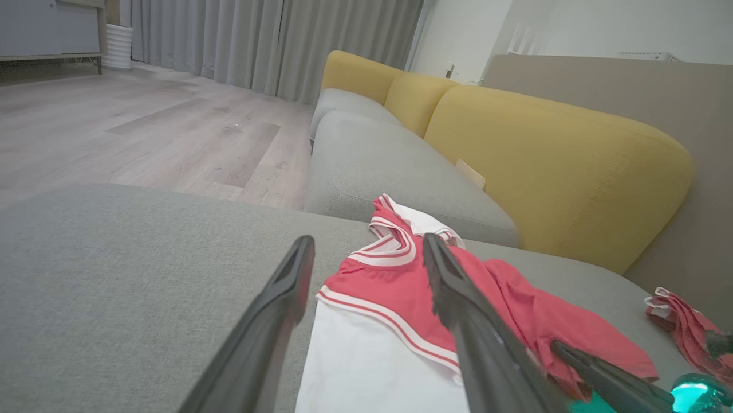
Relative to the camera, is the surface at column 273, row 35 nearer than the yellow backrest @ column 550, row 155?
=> No
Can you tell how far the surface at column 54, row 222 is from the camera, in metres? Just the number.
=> 0.275
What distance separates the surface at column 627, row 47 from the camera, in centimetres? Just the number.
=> 115.6
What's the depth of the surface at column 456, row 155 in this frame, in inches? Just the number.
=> 49.6
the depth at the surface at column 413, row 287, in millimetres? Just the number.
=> 304
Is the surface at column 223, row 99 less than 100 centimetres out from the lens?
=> No
